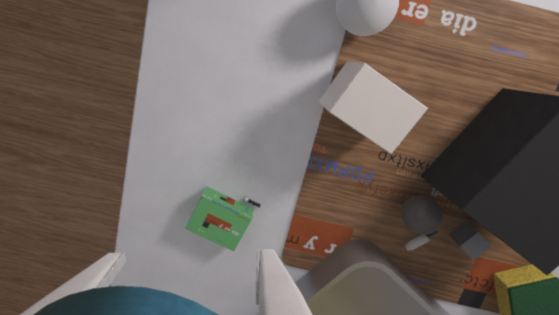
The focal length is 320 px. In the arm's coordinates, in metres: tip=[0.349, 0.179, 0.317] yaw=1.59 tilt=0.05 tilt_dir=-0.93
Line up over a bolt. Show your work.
Bolt: pixel (251, 202)
Spot straight below the gripper: (239, 142)
Offset right in the image: about 0.013 m
Offset up in the image: about -0.072 m
Image right, in the arm's axes = (cos(yaw), sin(yaw)) = (cos(1.59), sin(1.59)) = (-0.019, 1.000)
Image up, in the arm's axes = (-sin(yaw), cos(yaw)) = (-1.000, -0.019)
Move = offset right * image right + offset up * image up = 0.013 * (-0.019, 1.000) + (-0.072) * (-1.000, -0.019) = (0.072, 0.014) m
New position = tip + move = (0.349, 0.179) + (0.072, 0.014) = (0.421, 0.193) m
Distance to move = sqrt(0.072^2 + 0.014^2) = 0.073 m
Lined up already (within 0.02 m)? 0.073 >= 0.02, so no
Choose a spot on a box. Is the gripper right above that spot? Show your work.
Box: pixel (220, 219)
Spot straight below the gripper: (239, 142)
Offset right in the image: about -0.022 m
Offset up in the image: about -0.085 m
Image right, in the arm's axes = (cos(yaw), sin(yaw)) = (cos(1.59), sin(1.59)) = (-0.019, 1.000)
Image up, in the arm's axes = (-sin(yaw), cos(yaw)) = (-1.000, -0.019)
Move = offset right * image right + offset up * image up = -0.022 * (-0.019, 1.000) + (-0.085) * (-1.000, -0.019) = (0.085, -0.020) m
New position = tip + move = (0.349, 0.179) + (0.085, -0.020) = (0.434, 0.159) m
Distance to move = sqrt(0.085^2 + (-0.020)^2) = 0.087 m
Lined up (within 0.02 m)? 0.087 >= 0.02, so no
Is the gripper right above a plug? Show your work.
Plug: pixel (418, 241)
Spot straight below the gripper: (239, 142)
Offset right in the image: about 0.213 m
Offset up in the image: about -0.121 m
Image right, in the arm's axes = (cos(yaw), sin(yaw)) = (cos(1.59), sin(1.59)) = (-0.019, 1.000)
Image up, in the arm's axes = (-sin(yaw), cos(yaw)) = (-1.000, -0.019)
Move = offset right * image right + offset up * image up = 0.213 * (-0.019, 1.000) + (-0.121) * (-1.000, -0.019) = (0.117, 0.215) m
New position = tip + move = (0.349, 0.179) + (0.117, 0.215) = (0.466, 0.394) m
Distance to move = sqrt(0.117^2 + 0.215^2) = 0.245 m
Lined up (within 0.02 m)? 0.245 >= 0.02, so no
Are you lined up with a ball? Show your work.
Ball: pixel (367, 3)
Spot straight below the gripper: (239, 142)
Offset right in the image: about 0.124 m
Offset up in the image: about 0.140 m
Image right, in the arm's axes = (cos(yaw), sin(yaw)) = (cos(1.59), sin(1.59)) = (-0.019, 1.000)
Image up, in the arm's axes = (-sin(yaw), cos(yaw)) = (-1.000, -0.019)
Move = offset right * image right + offset up * image up = 0.124 * (-0.019, 1.000) + 0.140 * (-1.000, -0.019) = (-0.142, 0.121) m
New position = tip + move = (0.349, 0.179) + (-0.142, 0.121) = (0.207, 0.300) m
Distance to move = sqrt((-0.142)^2 + 0.121^2) = 0.187 m
Lined up (within 0.02 m)? 0.187 >= 0.02, so no
